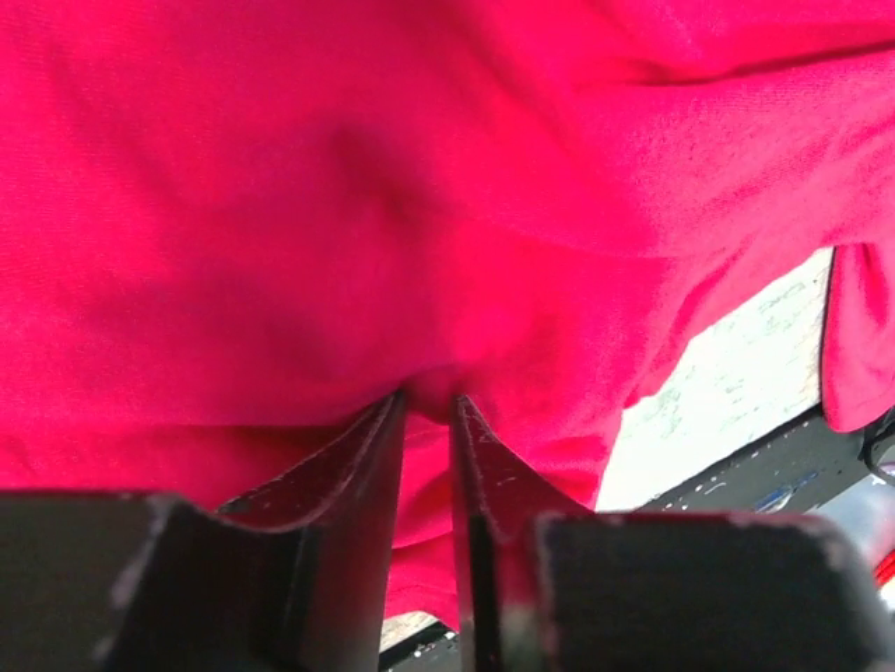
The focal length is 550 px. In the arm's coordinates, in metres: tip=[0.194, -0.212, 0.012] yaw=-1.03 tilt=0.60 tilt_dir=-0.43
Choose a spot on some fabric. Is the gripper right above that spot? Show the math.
Fabric: at (284, 210)
Spot straight below the gripper: (423, 404)
Gap right in the picture ≈ -0.029 m
Gap up in the picture ≈ 0.060 m
Picture right, in the arm's axes = (cos(yaw), sin(yaw)) = (cos(-1.03), sin(-1.03)) = (0.515, -0.857)
Picture up, in the arm's axes = (-sin(yaw), cos(yaw)) = (0.857, 0.515)
Move = gap right × picture right + gap up × picture up = -0.029 × (0.515, -0.857) + 0.060 × (0.857, 0.515) = (0.036, 0.056) m
Goal = tip + move = (0.194, -0.212) + (0.036, 0.056) = (0.230, -0.156) m
Length of the move = √(0.036² + 0.056²) = 0.067 m
Lined up (within 0.02 m)? 0.067 ≥ 0.02, so no
